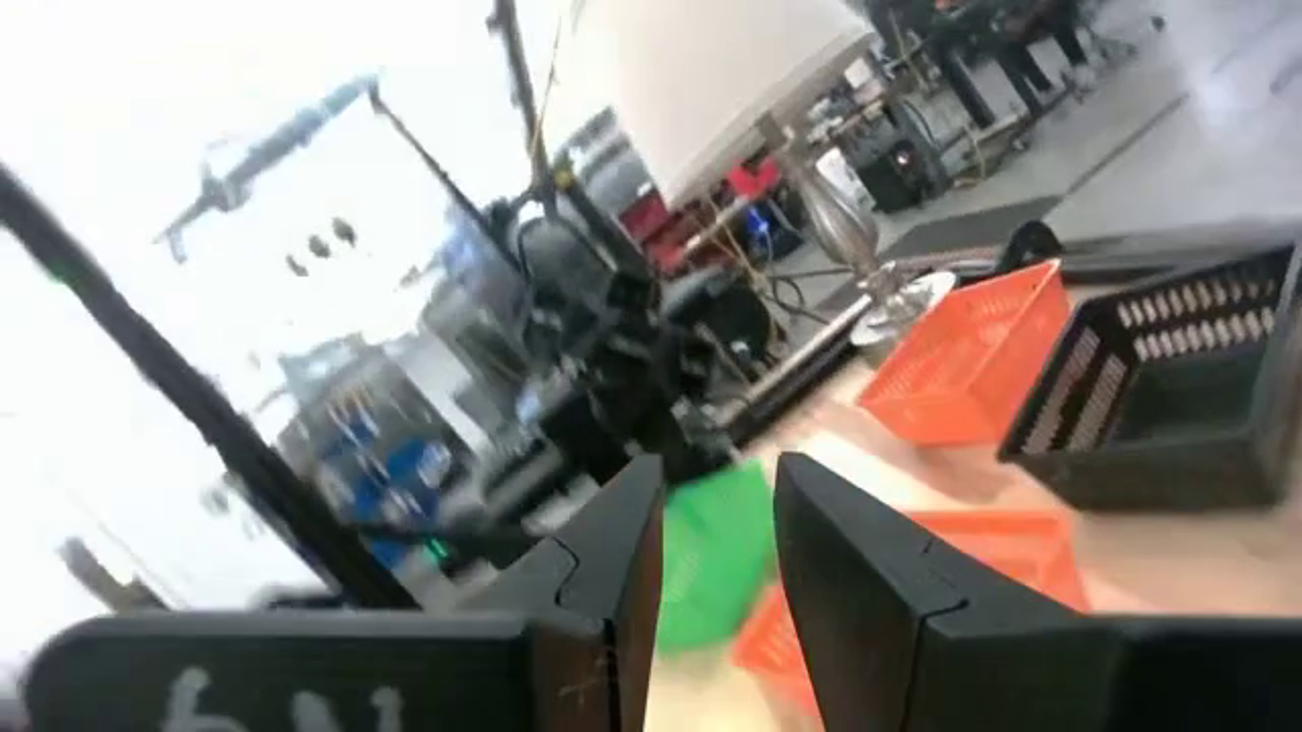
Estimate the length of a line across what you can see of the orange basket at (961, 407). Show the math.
Physical size ~ 17.8 cm
Edges: (910, 440), (1057, 261)
Size in the image = sqrt((1057 - 910)**2 + (440 - 261)**2) = 232 px
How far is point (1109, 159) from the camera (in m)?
3.223
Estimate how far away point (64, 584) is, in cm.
305.1
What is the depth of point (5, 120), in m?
2.971
